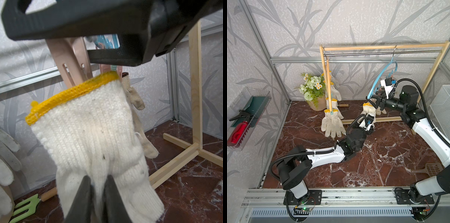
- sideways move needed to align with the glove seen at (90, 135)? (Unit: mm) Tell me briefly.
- It comes to 6 mm left.
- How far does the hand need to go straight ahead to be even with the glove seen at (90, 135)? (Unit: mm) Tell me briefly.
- About 14 mm along the axis.
